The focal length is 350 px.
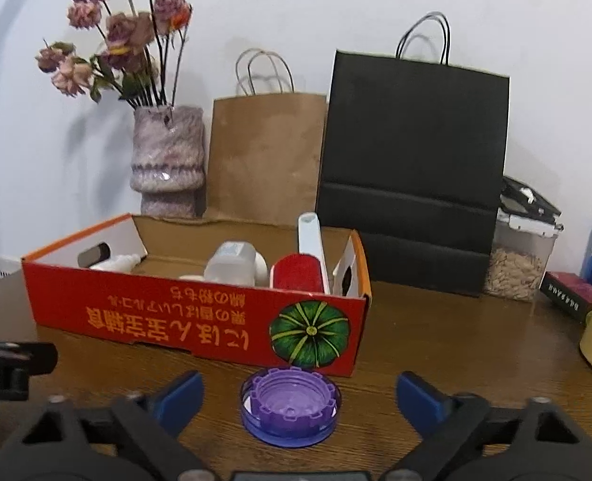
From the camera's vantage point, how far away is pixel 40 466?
0.043 m

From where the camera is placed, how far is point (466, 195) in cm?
43.9

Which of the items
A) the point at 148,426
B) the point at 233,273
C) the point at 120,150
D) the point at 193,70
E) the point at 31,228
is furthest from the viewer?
the point at 31,228

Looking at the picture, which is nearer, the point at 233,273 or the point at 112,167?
the point at 233,273

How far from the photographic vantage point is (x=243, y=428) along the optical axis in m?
0.199

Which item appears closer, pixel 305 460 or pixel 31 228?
pixel 305 460

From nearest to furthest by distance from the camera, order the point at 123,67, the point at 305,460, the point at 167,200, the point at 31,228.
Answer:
the point at 305,460 < the point at 123,67 < the point at 167,200 < the point at 31,228

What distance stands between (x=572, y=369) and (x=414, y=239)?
0.272m

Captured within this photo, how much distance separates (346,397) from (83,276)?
237mm

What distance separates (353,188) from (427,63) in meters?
0.216

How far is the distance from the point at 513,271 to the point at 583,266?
228 mm

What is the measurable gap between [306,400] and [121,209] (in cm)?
69.0

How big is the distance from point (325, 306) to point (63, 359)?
22.8 cm

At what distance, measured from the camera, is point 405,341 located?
325 mm

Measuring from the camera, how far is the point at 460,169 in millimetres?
435

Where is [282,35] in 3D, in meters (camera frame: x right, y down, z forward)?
(-0.025, -0.374, 0.560)

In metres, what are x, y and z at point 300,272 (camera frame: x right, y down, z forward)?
(0.004, 0.031, 0.333)

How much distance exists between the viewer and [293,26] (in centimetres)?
55.1

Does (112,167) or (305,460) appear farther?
(112,167)

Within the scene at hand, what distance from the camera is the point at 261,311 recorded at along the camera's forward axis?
0.822 ft

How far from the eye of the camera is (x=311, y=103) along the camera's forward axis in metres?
0.525

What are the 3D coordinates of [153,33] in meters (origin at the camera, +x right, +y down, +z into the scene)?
(-0.215, -0.327, 0.442)

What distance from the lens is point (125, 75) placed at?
529 millimetres
